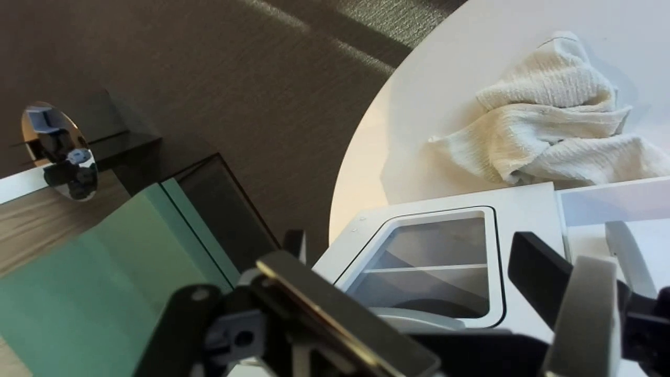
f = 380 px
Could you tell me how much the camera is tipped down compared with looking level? ~56 degrees
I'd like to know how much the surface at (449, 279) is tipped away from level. ~17 degrees
